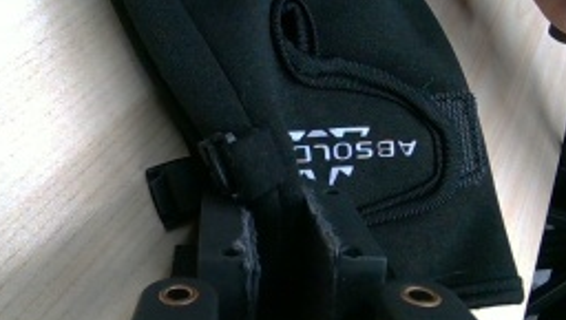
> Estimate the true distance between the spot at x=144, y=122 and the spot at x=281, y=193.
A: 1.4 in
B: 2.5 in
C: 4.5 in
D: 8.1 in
A
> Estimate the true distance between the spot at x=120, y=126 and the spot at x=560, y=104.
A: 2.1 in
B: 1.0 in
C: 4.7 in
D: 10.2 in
D
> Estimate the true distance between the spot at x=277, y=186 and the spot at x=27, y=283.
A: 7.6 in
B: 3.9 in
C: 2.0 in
C
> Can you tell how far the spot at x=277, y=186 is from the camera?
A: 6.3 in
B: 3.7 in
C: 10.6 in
B
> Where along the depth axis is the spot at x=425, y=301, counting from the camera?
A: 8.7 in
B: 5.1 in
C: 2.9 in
C
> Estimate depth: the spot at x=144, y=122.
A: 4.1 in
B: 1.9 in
A
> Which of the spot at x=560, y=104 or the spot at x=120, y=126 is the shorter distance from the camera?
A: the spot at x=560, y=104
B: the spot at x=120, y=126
B
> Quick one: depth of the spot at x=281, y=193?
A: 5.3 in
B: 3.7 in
B
